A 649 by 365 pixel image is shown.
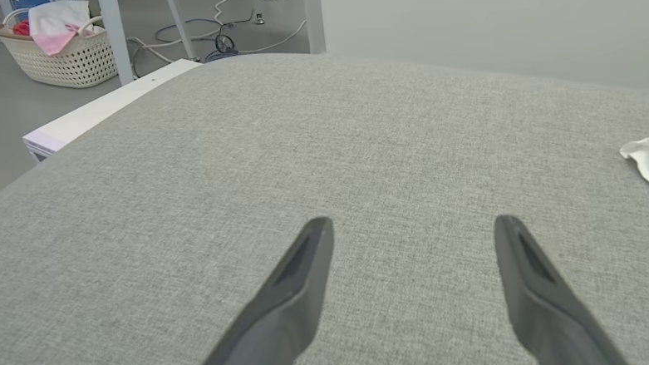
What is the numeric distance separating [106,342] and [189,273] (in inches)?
1.59

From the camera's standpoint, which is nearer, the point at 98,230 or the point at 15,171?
the point at 98,230

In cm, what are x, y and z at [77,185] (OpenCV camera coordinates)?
(-14.8, 0.3, 27.1)

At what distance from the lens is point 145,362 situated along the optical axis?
166 millimetres

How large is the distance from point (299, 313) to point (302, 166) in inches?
6.66

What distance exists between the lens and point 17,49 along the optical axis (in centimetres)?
122.7

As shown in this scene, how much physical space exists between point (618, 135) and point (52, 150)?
2.495 ft

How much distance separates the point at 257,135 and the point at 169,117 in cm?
8.5

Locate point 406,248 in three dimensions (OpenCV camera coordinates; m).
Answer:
(0.038, 0.031, 0.185)

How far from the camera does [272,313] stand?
76 millimetres

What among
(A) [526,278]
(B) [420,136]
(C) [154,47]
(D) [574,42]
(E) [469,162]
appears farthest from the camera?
(C) [154,47]

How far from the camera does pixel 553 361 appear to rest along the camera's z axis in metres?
0.063

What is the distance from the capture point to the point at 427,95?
0.989 feet

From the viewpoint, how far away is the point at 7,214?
0.266m

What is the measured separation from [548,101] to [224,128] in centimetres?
23.4

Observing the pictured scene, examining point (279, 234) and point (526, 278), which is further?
point (279, 234)

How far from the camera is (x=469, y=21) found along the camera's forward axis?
1.796 ft

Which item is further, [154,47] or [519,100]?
[154,47]

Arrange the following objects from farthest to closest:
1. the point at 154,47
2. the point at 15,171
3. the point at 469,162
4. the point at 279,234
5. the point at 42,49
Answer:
the point at 154,47, the point at 42,49, the point at 15,171, the point at 469,162, the point at 279,234

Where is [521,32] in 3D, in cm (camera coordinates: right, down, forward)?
(26.7, -20.7, 52.4)

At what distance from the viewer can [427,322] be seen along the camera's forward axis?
156 millimetres

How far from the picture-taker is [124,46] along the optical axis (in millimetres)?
1022

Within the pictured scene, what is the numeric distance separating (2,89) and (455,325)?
1.544m
